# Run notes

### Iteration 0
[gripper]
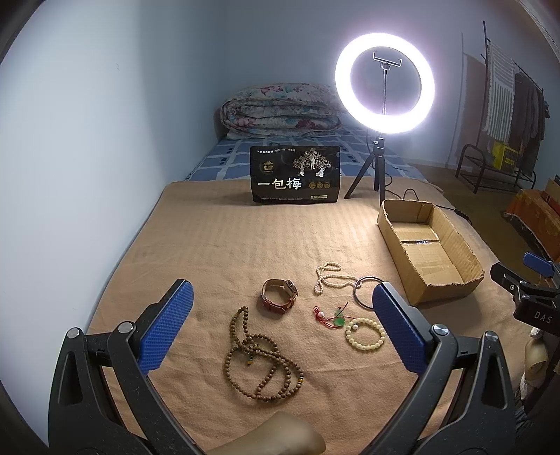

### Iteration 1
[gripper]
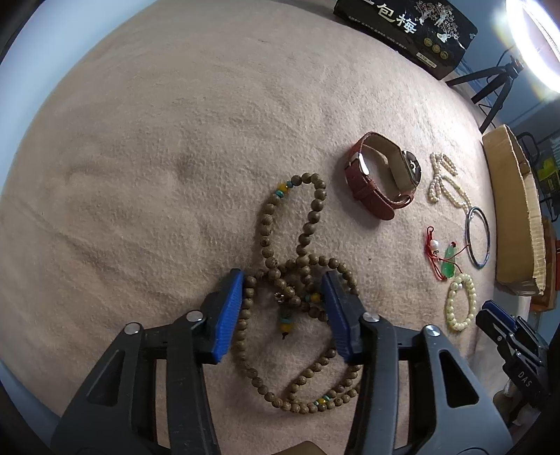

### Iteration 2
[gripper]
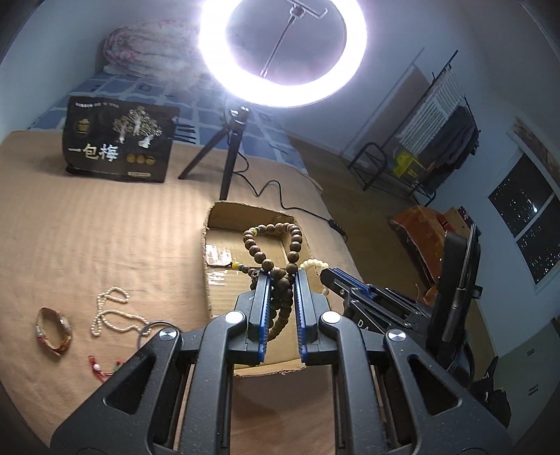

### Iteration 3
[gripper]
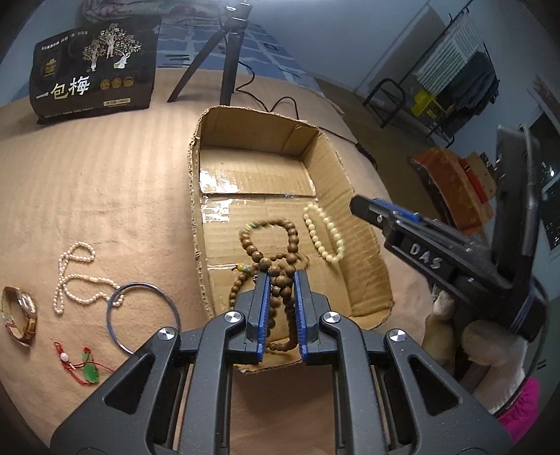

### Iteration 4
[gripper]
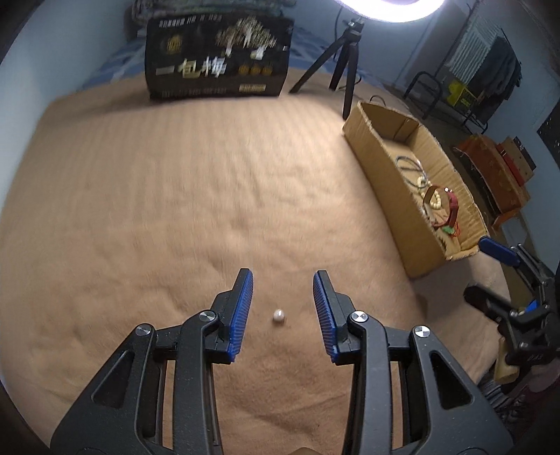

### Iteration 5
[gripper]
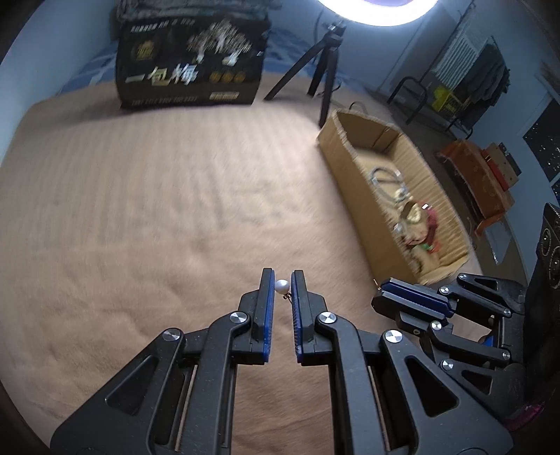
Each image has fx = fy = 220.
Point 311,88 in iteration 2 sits 30.5 cm from the camera.
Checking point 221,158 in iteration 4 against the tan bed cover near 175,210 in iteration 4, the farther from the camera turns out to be point 221,158 in iteration 4.
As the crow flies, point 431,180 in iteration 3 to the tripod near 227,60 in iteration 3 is 159.5 cm.
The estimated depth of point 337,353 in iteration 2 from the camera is 6.4 cm.
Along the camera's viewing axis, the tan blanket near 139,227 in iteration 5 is 17.8 cm out.
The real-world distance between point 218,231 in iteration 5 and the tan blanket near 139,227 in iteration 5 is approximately 8.1 cm.
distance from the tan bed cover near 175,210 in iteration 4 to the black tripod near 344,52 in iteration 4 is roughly 40.6 cm
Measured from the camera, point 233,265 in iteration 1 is 11.7 cm away.
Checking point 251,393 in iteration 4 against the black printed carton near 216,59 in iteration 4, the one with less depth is point 251,393 in iteration 4.
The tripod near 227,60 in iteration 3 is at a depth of 23.4 cm.
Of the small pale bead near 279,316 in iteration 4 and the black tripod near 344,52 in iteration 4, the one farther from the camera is the black tripod.
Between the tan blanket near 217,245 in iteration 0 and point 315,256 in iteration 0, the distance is 20.5 cm.
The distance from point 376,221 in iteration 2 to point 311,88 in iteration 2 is 144.5 cm.
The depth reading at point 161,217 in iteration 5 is 19.1 cm.
